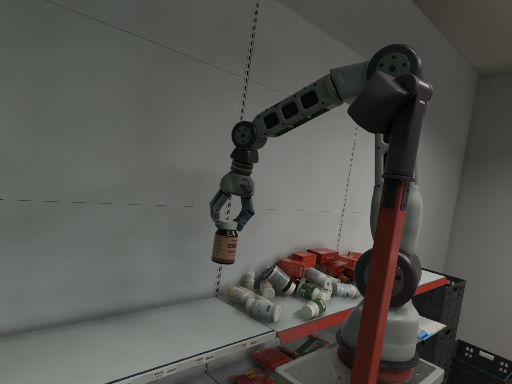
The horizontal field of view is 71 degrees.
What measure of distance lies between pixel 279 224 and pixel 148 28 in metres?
0.850

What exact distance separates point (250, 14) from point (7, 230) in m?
0.954

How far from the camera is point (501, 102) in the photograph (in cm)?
319.9

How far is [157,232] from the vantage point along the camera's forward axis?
106.8 centimetres

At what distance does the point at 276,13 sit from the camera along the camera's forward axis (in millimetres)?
1274

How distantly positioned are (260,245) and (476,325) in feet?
9.468

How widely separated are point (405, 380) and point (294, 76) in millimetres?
1078

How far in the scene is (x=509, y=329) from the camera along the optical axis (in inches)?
120.45

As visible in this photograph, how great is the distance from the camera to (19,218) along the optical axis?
81.4 centimetres

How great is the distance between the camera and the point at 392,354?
704 millimetres

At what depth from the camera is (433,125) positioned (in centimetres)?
275.6

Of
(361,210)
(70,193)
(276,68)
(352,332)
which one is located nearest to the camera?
(352,332)

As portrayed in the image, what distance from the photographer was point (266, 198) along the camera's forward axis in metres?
1.378

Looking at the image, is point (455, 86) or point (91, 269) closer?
point (91, 269)

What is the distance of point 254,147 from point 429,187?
2413 mm

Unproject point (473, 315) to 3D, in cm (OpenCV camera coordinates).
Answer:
(198.7, 112.8, 325.4)

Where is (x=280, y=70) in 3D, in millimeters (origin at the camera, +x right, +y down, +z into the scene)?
(91, -454, 1330)

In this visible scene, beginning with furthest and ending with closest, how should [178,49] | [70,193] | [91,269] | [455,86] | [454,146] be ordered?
[454,146], [455,86], [178,49], [91,269], [70,193]

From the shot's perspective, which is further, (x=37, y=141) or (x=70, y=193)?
(x=70, y=193)

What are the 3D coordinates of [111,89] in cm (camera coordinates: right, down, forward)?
(-37.1, -26.3, 91.5)

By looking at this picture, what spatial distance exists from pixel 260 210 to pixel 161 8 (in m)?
0.746

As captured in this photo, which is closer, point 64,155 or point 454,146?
point 64,155

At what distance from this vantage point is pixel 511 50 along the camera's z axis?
107.46 inches
